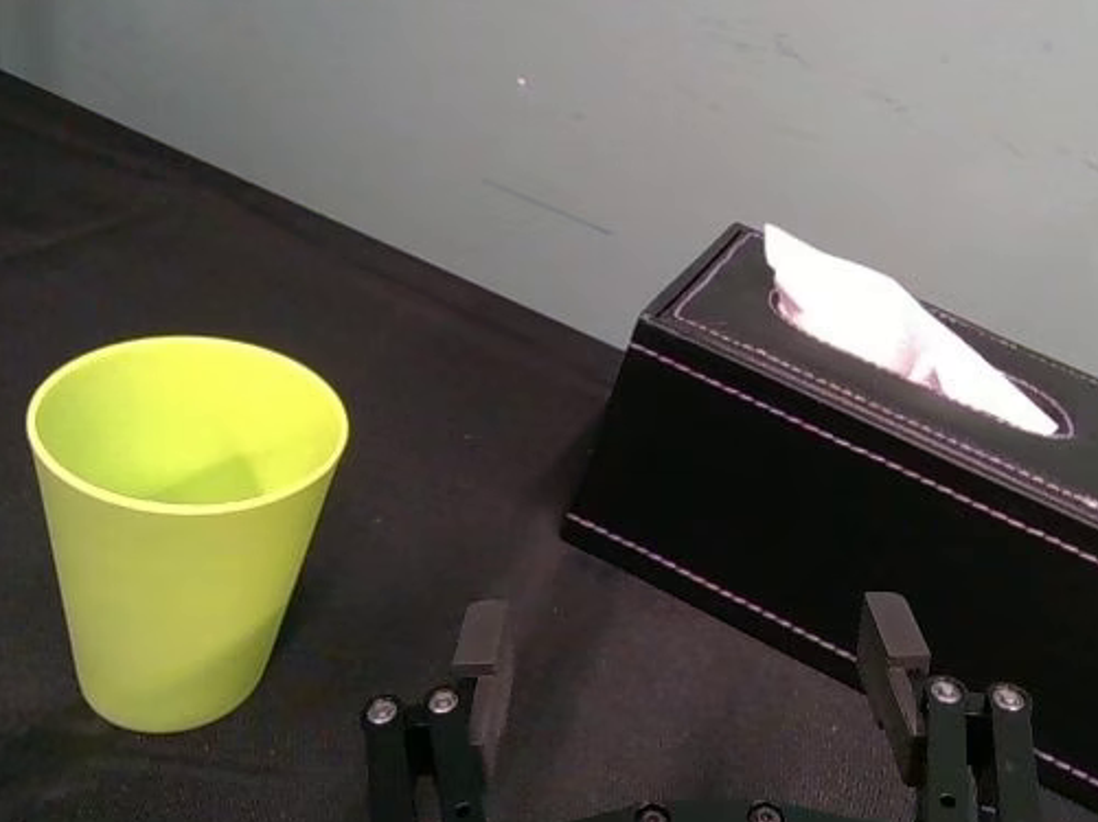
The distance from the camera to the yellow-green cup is 22 cm.
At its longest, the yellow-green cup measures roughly 9 cm.
